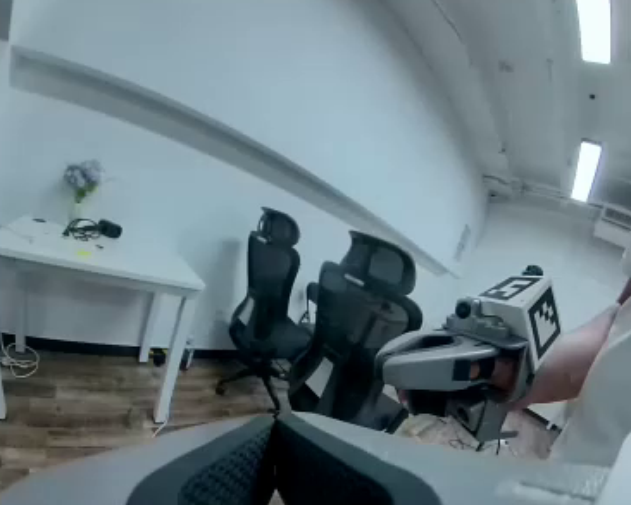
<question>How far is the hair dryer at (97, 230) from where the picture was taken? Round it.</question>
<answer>Somewhere near 99cm.</answer>
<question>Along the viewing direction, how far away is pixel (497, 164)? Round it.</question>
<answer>361cm from the camera.</answer>
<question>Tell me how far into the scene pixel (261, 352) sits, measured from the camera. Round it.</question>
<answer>I'd say 139cm.</answer>
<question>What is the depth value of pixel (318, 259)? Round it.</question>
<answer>About 223cm.</answer>
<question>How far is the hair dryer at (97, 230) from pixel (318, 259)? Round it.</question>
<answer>I'd say 164cm.</answer>
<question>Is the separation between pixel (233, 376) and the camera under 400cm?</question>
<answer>Yes.</answer>
